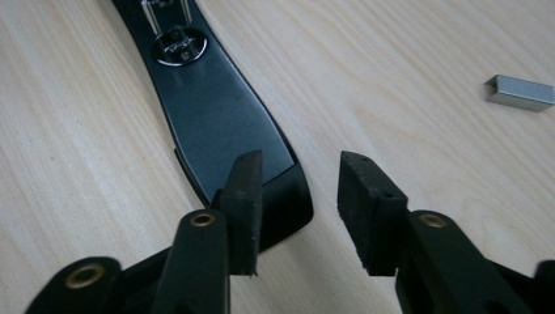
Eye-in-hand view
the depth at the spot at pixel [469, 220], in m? It's 0.145m away.
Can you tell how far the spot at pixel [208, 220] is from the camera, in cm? Looks like 7.1cm.
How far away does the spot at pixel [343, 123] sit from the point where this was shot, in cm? That's 15.7cm.
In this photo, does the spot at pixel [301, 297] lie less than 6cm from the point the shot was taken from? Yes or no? no
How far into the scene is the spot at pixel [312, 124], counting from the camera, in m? 0.155m.
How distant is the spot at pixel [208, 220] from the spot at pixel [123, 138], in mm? Approximately 98mm.
